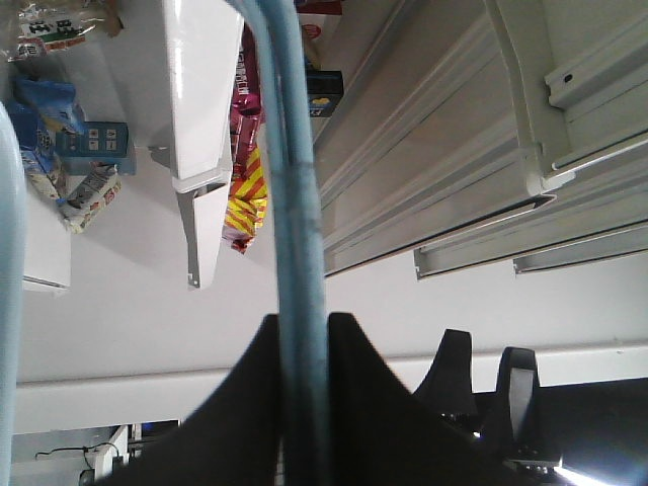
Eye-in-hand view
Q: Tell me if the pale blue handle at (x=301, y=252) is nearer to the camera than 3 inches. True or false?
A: false
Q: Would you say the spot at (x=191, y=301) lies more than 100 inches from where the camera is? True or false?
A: false
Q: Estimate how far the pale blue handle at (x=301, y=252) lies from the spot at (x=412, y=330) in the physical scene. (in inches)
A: 53.5 inches
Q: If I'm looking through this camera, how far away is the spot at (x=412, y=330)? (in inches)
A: 54.7 inches
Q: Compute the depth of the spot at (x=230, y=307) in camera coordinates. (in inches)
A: 53.1 inches
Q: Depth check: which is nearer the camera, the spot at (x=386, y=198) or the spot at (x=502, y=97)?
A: the spot at (x=502, y=97)
